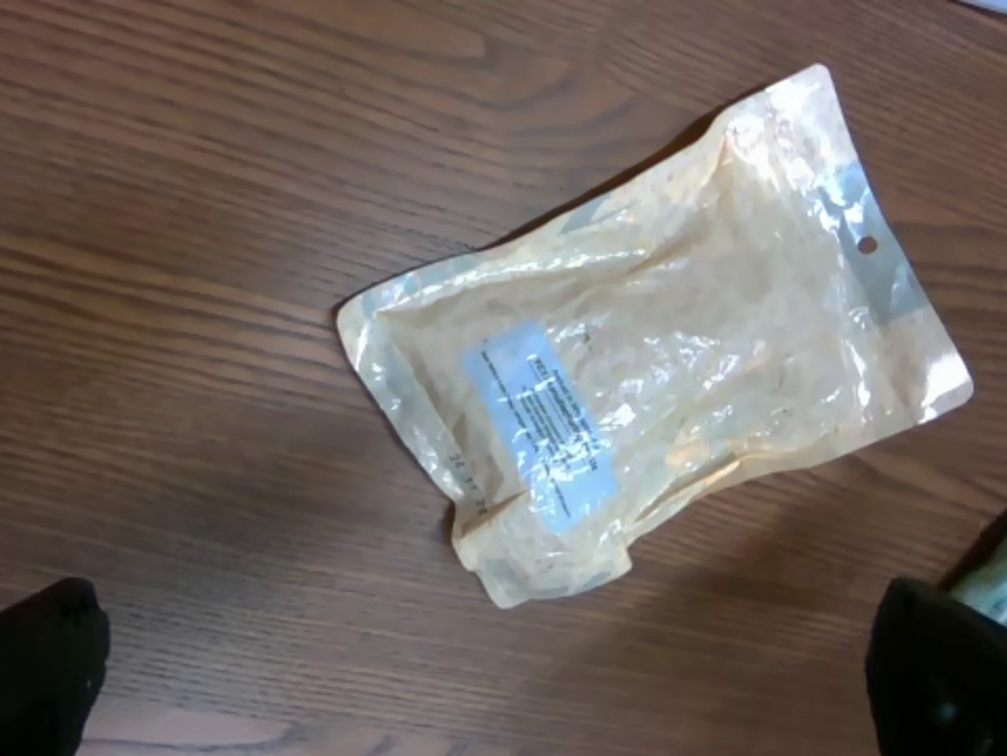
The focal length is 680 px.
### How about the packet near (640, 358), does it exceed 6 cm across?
Yep

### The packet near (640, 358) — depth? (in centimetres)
26.2 cm

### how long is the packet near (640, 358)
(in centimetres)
22.1 cm

